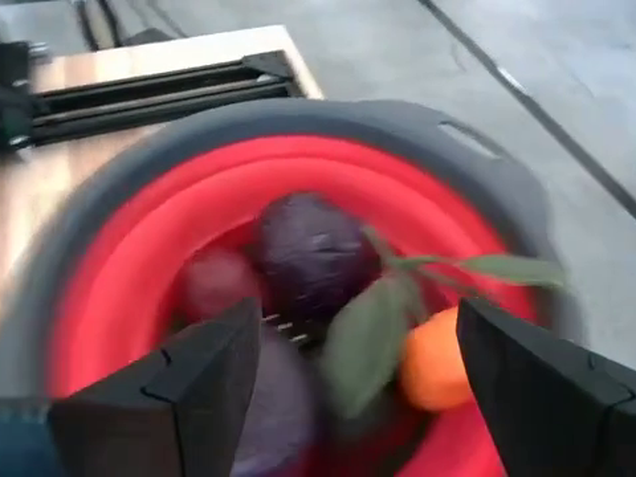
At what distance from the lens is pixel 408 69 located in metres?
2.105

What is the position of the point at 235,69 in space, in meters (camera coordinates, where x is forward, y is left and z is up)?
(0.575, 0.111, 0.227)

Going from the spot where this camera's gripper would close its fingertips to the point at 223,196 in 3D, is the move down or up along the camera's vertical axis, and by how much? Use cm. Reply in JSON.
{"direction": "up", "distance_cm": 3.9}

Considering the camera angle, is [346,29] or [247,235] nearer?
[247,235]

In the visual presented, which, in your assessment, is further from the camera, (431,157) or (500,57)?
(500,57)

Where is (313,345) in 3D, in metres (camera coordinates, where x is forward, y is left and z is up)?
(0.186, 0.002, -0.046)

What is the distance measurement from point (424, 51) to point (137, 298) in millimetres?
2342

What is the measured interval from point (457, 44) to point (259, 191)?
240.3cm

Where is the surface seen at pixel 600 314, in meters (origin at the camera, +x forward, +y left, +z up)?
(1.336, -0.894, -0.241)

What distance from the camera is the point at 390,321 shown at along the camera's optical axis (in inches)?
6.37

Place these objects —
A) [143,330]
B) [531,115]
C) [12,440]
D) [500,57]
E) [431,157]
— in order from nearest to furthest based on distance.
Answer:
[12,440] < [143,330] < [431,157] < [531,115] < [500,57]

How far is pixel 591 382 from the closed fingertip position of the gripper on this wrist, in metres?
0.055

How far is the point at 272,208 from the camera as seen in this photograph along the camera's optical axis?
0.673 feet

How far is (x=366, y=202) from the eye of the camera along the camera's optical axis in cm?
21.8

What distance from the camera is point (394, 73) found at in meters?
2.078

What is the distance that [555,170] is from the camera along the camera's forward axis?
1718 mm

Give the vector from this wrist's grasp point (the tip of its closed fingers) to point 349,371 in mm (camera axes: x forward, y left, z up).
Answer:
(51, 0, -31)

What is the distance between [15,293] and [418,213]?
0.169 meters

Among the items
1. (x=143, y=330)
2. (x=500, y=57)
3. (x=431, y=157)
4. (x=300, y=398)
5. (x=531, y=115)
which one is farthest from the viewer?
(x=500, y=57)

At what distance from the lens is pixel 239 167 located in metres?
0.213

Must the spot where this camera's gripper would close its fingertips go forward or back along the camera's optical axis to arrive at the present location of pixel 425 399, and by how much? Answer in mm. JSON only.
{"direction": "forward", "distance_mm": 47}

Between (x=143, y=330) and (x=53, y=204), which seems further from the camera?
(x=53, y=204)

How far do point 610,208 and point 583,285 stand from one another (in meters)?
0.406

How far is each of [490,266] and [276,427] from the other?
0.323 feet

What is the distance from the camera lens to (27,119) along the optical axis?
469 mm

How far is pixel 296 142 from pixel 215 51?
1.561 feet

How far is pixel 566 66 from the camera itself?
2.163m
